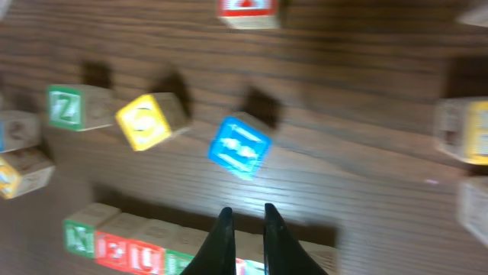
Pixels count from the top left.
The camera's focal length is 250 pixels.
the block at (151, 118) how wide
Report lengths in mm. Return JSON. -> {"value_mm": 43}
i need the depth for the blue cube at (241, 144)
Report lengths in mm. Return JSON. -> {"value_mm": 147}
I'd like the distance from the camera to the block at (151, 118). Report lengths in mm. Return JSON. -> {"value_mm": 160}
